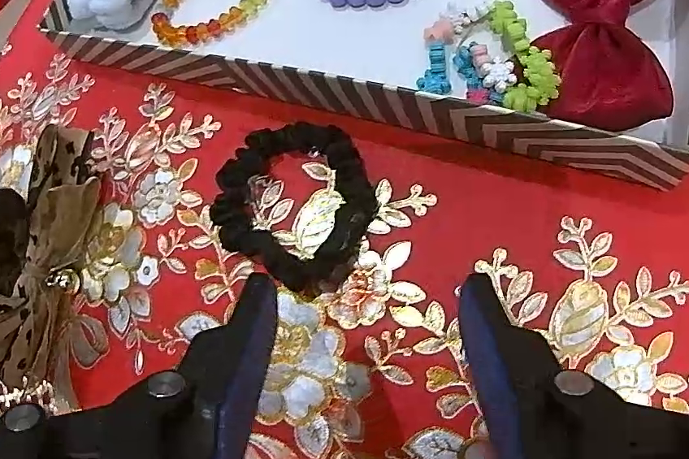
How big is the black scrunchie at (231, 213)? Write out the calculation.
Physical span ≈ 6.0 cm
Opposite edges: (256, 259), (341, 129)
Span in pixels = √((341 − 256)² + (259 − 129)²) = 155 px
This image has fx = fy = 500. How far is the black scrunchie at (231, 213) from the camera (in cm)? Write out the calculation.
Distance from the camera = focal length × physical span ÷ span in pixels = 500 × 6.0 ÷ 155 = 19.4 cm
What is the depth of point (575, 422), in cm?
6.7
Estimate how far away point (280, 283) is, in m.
0.190
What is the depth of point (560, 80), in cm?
17.0
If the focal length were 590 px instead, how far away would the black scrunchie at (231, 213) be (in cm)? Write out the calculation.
Distance from the camera = focal length × physical span ÷ span in pixels = 590 × 6.0 ÷ 155 = 22.8 cm
